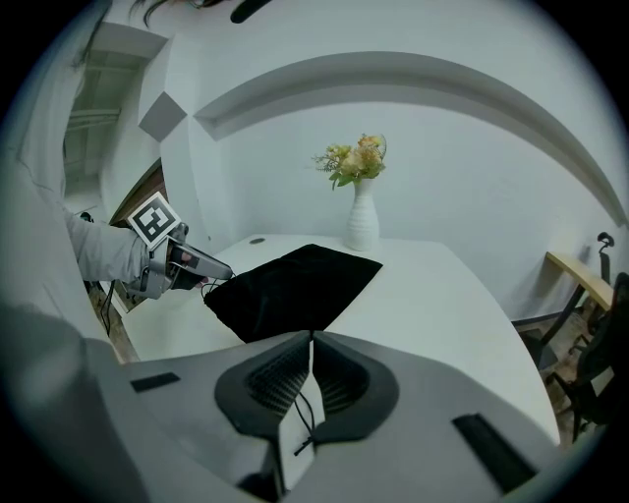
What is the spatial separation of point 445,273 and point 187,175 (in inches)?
46.13

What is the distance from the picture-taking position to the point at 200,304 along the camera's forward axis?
261mm

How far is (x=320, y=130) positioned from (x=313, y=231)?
490 millimetres

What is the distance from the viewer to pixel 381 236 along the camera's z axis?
68.4cm

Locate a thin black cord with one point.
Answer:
[304, 419]

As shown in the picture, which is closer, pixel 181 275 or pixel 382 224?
pixel 181 275

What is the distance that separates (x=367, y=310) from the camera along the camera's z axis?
0.227 m

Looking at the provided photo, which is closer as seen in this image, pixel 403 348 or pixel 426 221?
pixel 403 348

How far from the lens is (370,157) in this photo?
301 millimetres

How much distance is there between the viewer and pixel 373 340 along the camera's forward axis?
178 millimetres

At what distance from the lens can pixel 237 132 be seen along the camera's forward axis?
0.630m

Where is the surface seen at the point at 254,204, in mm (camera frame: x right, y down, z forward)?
(-344, -288, 802)

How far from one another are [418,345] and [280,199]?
785mm

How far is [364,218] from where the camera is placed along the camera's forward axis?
383 millimetres

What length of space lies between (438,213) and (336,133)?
588mm

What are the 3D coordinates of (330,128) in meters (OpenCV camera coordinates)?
(0.075, -0.556, 0.535)

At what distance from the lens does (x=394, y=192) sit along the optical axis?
0.582 metres

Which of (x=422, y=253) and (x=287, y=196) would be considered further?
(x=287, y=196)
